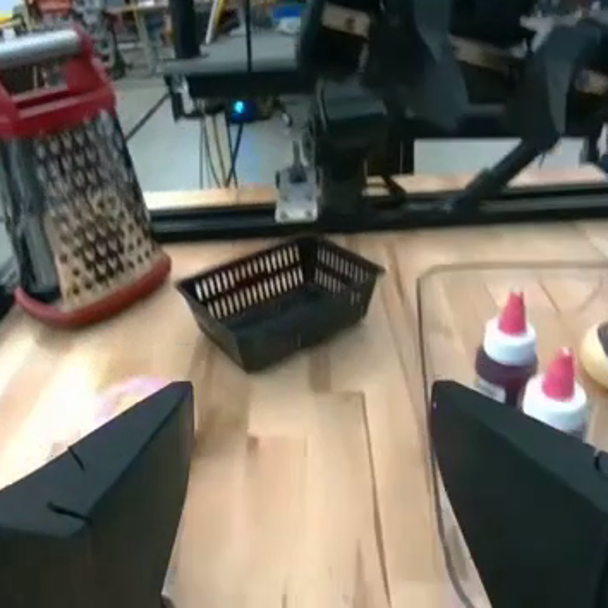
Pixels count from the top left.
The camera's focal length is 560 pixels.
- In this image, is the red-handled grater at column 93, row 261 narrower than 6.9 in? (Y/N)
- Y
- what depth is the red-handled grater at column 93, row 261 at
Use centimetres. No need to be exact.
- 53 cm
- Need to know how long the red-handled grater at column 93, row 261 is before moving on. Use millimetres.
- 258 mm
